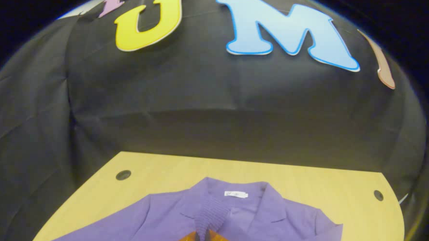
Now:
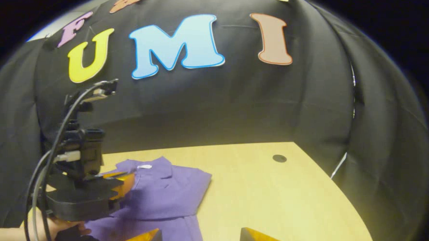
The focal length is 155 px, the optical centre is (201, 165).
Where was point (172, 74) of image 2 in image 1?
[294, 62]
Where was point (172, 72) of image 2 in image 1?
[295, 59]
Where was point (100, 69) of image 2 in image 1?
[170, 33]
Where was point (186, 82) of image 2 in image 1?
[314, 79]
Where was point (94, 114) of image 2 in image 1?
[151, 95]
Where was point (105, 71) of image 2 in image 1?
[176, 38]
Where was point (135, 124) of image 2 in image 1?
[221, 121]
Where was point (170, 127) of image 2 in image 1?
[273, 135]
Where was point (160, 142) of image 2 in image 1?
[251, 153]
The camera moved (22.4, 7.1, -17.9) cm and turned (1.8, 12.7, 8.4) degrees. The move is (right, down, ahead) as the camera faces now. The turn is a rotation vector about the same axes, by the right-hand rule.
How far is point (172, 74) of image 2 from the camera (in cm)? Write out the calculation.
Same point in image 1: (294, 62)
Lens distortion: too large to triangulate
Estimated depth ≈ 46.5 cm
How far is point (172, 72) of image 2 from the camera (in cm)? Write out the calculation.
Same point in image 1: (295, 59)
Lens distortion: too large to triangulate
Estimated depth ≈ 45.9 cm
